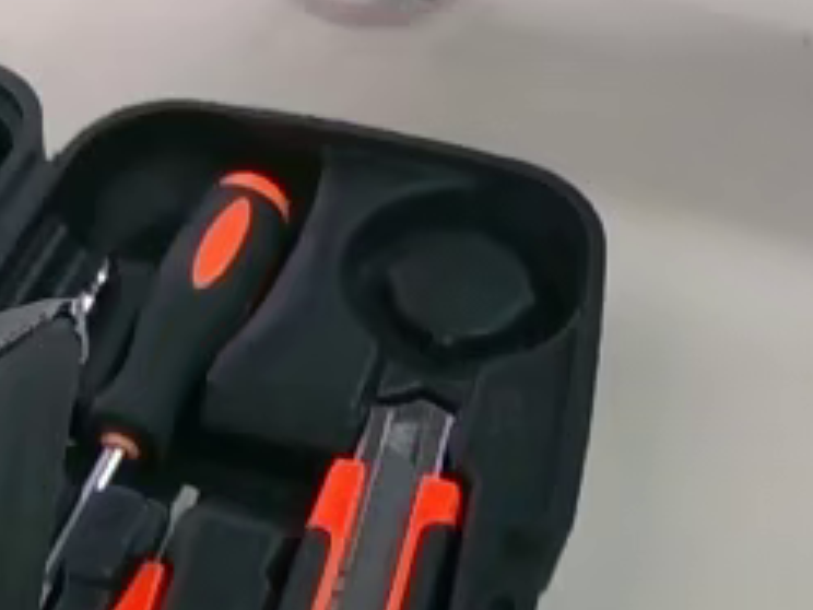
Find the distance between the screwdriver handle near (218, 267) and the camera. A rough figure will do. -> 30 cm
Could you tell me the width of the screwdriver handle near (218, 267)? A rough figure will do. -> 2 cm
